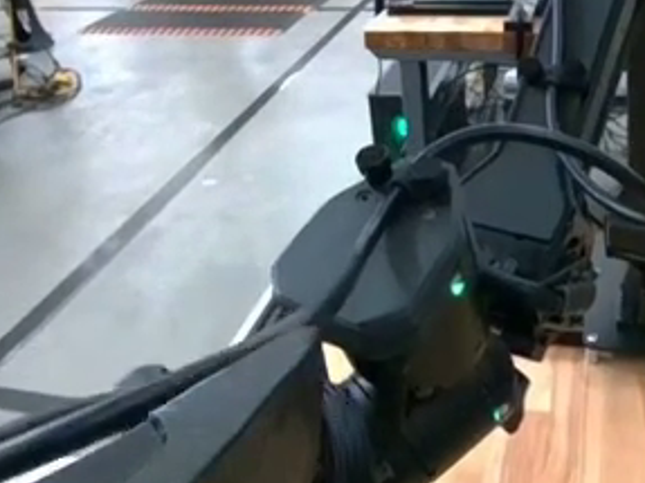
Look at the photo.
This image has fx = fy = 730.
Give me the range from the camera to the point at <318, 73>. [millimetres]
Roughly 3778 mm from the viewpoint.
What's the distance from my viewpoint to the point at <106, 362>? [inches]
I'd estimate 82.9 in.
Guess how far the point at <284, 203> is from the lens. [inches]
The depth is 106.6 in.
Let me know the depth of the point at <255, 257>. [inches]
About 96.4 in from the camera.
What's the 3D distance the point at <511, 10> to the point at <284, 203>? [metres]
Close to 1.324 m.
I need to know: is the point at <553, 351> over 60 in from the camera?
no
